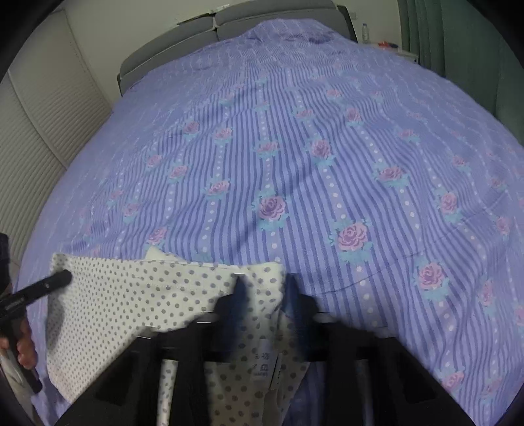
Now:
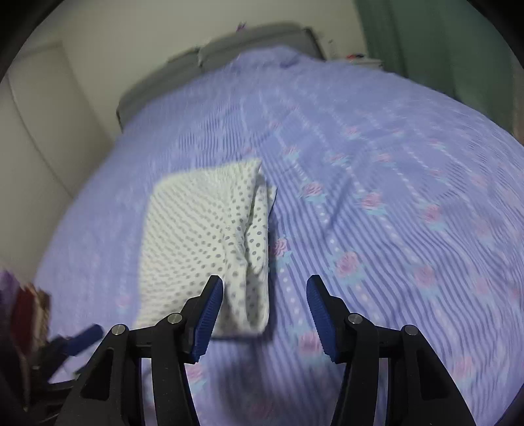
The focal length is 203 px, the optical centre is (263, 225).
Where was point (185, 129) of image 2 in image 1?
[176, 112]
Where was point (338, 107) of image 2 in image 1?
[421, 132]
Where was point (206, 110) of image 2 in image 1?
[209, 85]
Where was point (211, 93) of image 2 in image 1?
[221, 63]
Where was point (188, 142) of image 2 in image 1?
[171, 141]
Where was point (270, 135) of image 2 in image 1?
[314, 170]
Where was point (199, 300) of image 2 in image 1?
on the gripper
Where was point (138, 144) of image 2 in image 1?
[125, 122]
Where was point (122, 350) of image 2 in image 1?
on the gripper
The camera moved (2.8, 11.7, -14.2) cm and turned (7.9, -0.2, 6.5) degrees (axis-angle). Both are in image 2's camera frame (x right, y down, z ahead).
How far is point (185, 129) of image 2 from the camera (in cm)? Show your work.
Match in image 1: (176, 112)
Lens distortion: too large to triangulate
Depth by eye: about 49.7 cm
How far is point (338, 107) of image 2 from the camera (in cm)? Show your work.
Match in image 1: (421, 132)
Lens distortion: too large to triangulate
Depth by eye: about 31.4 cm
